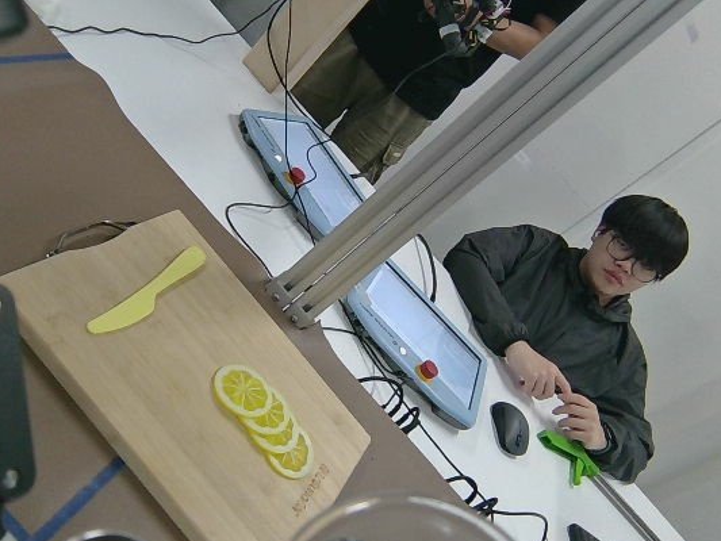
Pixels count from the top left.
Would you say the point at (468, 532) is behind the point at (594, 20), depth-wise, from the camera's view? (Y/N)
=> N
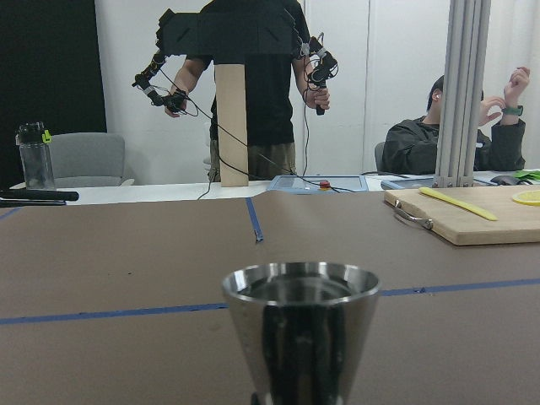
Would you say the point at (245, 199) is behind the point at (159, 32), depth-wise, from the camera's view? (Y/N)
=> N
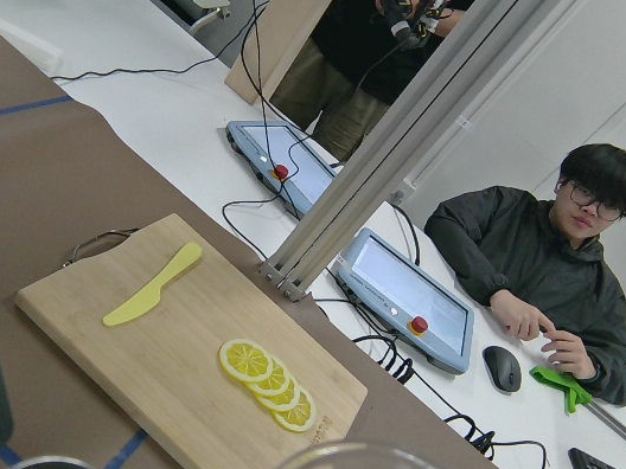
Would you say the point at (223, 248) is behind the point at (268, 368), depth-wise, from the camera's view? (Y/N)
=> Y
